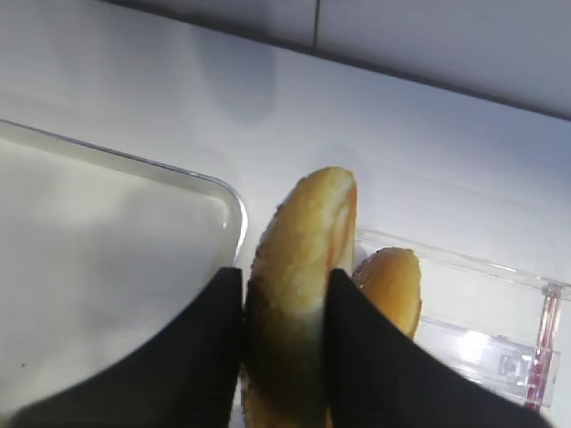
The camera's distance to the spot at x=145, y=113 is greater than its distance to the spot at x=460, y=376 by 269 mm.
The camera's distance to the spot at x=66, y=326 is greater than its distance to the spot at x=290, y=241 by 219 mm.
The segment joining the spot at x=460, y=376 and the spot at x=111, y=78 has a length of 342 mm.
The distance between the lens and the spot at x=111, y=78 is 343 mm.
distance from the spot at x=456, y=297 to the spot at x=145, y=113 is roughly 269 mm
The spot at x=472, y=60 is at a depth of 300 mm.
